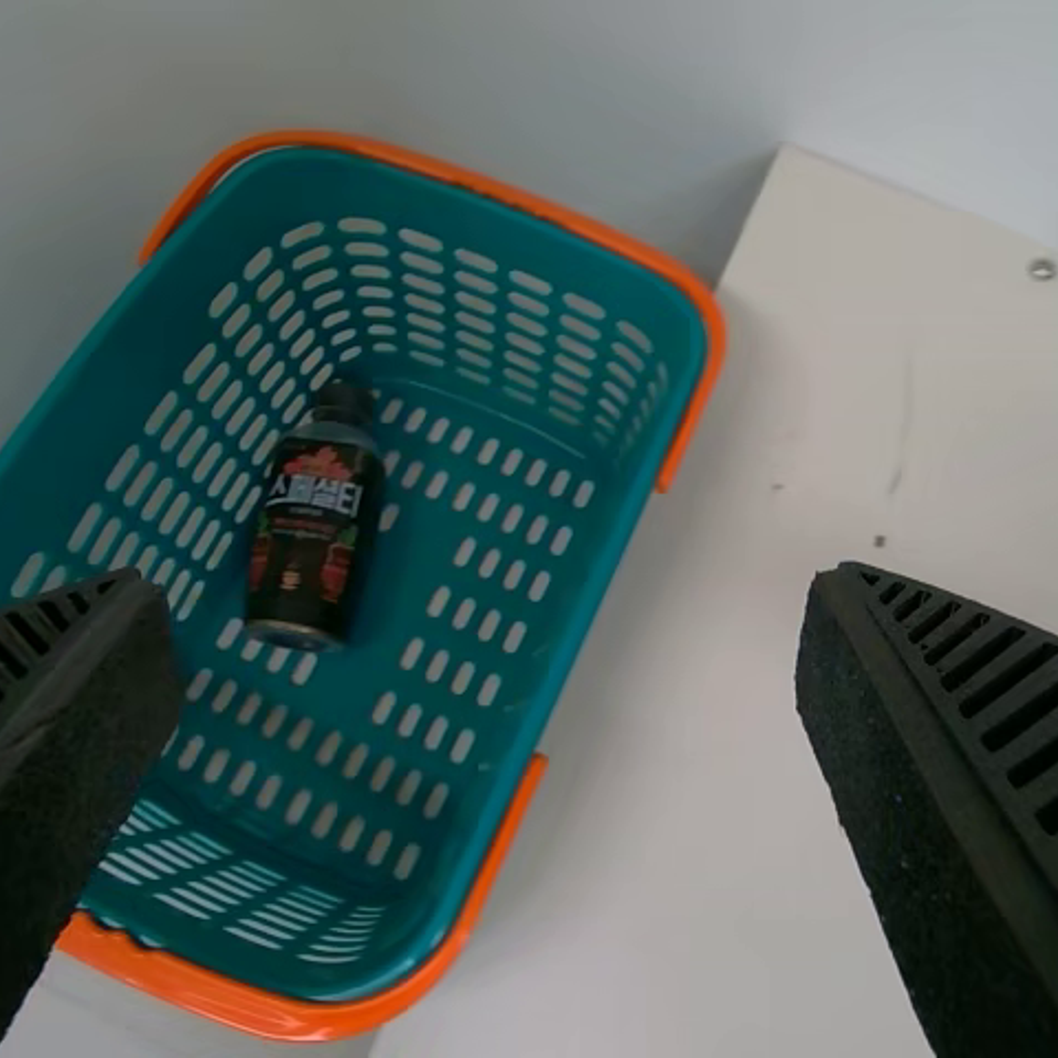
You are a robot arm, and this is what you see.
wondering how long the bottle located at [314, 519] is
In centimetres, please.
16.9
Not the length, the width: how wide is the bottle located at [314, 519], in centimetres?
6.7
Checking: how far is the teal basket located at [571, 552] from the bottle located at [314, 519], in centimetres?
17.0
